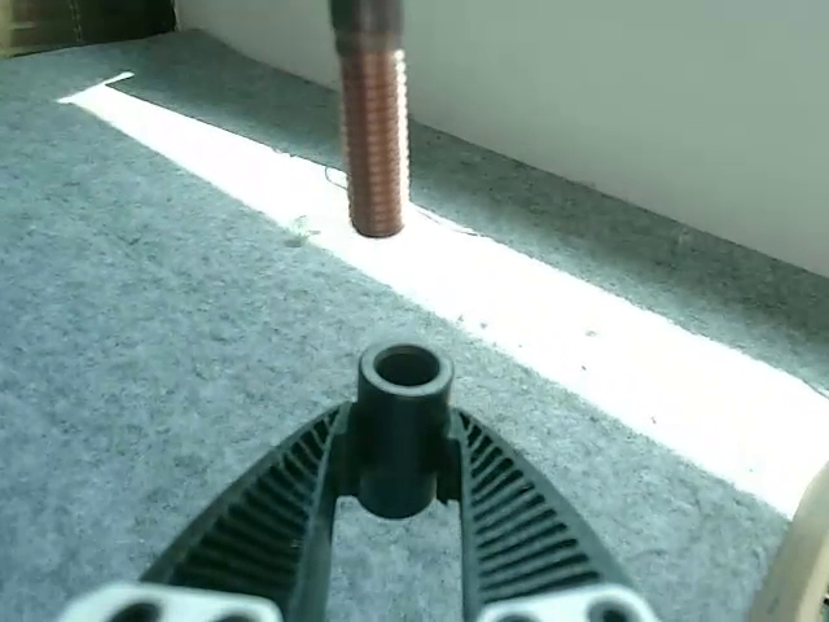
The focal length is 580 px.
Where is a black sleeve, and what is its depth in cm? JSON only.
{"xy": [406, 412], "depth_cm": 10.5}
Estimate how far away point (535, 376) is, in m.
0.299
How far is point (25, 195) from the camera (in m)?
0.376
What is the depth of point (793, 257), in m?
0.413
